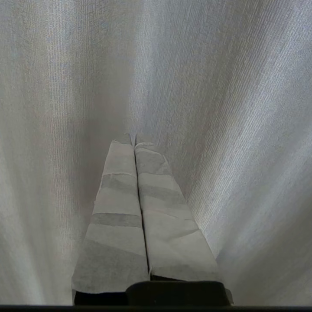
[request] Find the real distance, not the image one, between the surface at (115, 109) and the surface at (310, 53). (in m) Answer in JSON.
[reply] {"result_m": 0.248}
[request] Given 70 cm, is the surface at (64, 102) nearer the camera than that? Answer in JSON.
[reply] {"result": true}
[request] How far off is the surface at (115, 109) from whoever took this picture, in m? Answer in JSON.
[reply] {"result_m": 0.382}
